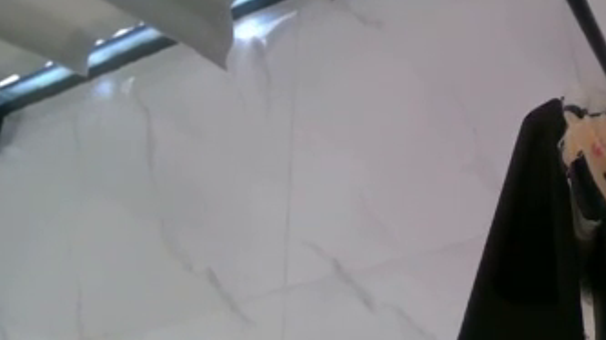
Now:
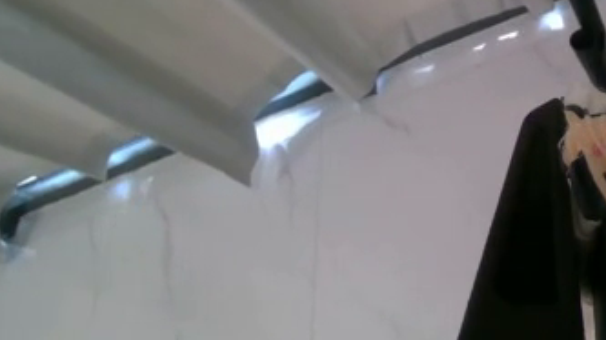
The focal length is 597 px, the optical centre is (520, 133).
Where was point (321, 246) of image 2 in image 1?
[297, 133]
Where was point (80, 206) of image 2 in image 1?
[63, 106]
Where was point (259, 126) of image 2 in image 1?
[236, 26]
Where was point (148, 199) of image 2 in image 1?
[130, 98]
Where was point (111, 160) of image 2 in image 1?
[91, 60]
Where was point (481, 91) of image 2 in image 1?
out of view
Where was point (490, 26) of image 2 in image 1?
out of view
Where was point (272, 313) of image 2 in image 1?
[251, 195]
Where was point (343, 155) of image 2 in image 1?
[317, 50]
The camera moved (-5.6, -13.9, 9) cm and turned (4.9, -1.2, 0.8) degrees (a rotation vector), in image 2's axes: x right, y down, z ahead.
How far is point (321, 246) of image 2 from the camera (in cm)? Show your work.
In image 1: (297, 133)
Lens distortion: small
With the camera's turn undone = (297, 133) rotated by (-4.9, 1.2, -0.8) degrees = (311, 187)
Disparity in y = 187 - 246 = -59 px
Pixels from centre = 187 - 133 = 54 px
Depth = (focal length × move down - pixels from centre × move ahead) / disparity = (597 × (-13.9) - 54 × 9) / (-59) = (-8298.3 - 486) / (-59) = -8784.3 / (-59) = 148.9 cm
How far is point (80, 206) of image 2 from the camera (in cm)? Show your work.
In image 1: (63, 106)
Lens distortion: too large to triangulate
Depth by eye ≈ 190.2 cm
